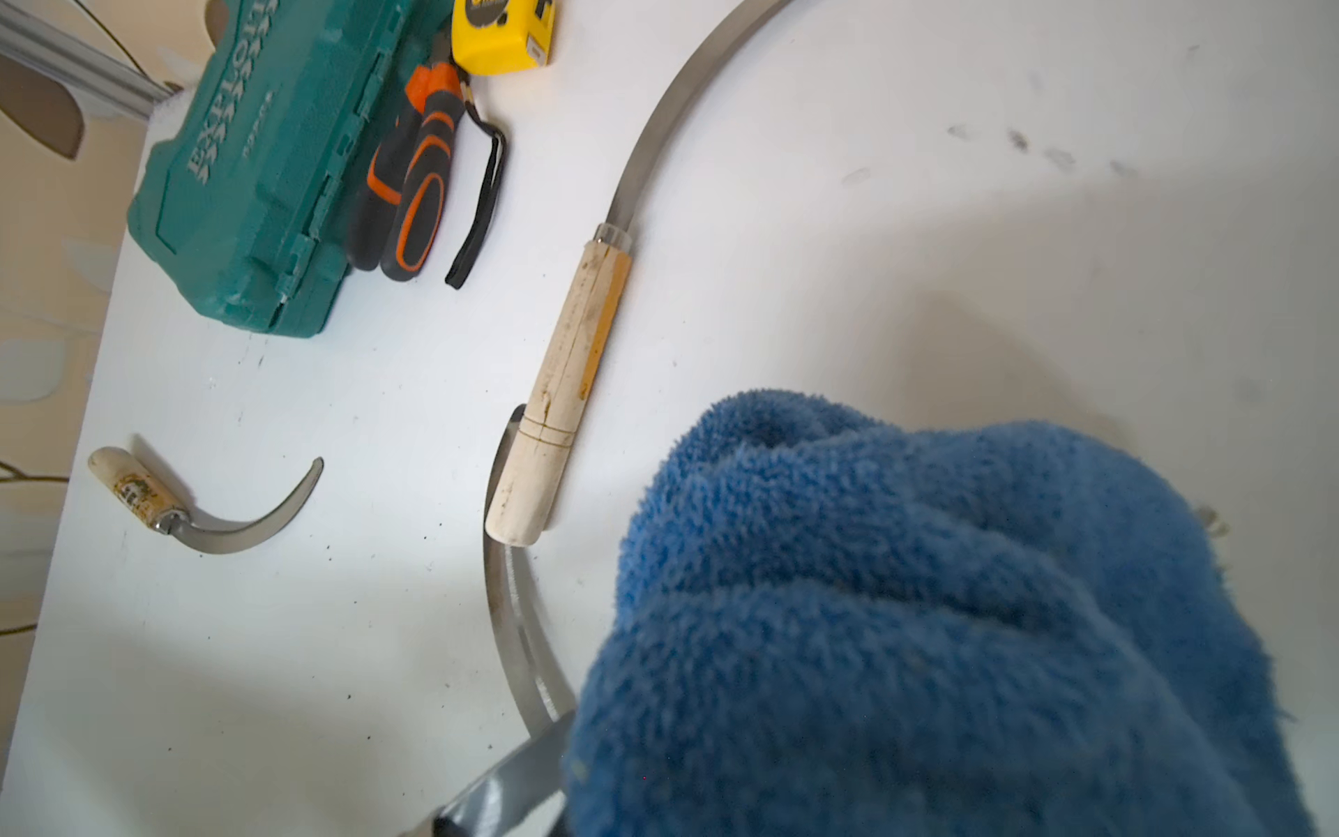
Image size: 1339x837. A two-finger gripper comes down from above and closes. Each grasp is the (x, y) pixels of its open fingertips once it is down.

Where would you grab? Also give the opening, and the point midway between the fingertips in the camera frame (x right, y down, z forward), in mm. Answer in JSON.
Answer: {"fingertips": [[536, 356], [617, 438]], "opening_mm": 61, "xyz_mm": [-48, -7, 214]}

